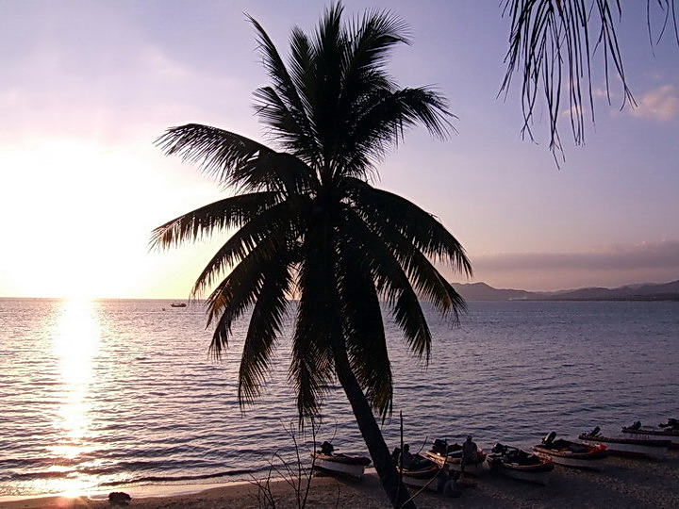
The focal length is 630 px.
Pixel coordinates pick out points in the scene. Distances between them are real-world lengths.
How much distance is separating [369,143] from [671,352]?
238 feet

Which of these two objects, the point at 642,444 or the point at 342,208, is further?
the point at 642,444

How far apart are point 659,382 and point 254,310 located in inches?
1819

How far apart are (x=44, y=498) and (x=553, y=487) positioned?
569 inches

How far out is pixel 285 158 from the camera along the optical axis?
29.0 feet

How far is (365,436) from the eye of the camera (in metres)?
9.77

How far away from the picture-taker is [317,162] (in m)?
10.4

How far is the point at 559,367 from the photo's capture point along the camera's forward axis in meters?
57.5

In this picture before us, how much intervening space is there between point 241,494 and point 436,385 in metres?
27.9

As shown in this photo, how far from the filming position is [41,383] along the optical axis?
151 ft

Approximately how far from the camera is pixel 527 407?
36312 millimetres

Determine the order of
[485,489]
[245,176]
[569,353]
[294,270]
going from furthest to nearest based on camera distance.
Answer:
[569,353] → [485,489] → [294,270] → [245,176]

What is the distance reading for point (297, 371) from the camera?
34.3 feet

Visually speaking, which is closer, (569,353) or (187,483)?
(187,483)

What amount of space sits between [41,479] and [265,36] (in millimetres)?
17893

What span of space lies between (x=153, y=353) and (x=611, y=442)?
59943mm

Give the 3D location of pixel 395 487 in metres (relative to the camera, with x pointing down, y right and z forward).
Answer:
(3.71, 0.89, 9.96)

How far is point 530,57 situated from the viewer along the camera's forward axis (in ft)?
6.17

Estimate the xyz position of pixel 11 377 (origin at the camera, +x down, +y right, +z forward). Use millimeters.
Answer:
(9531, -25380, 48562)

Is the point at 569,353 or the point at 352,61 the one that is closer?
the point at 352,61

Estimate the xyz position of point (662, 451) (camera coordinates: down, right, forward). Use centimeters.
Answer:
(638, 1048, 2034)

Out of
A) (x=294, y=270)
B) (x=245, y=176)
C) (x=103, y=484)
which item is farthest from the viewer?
(x=103, y=484)

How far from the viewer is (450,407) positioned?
35594 mm
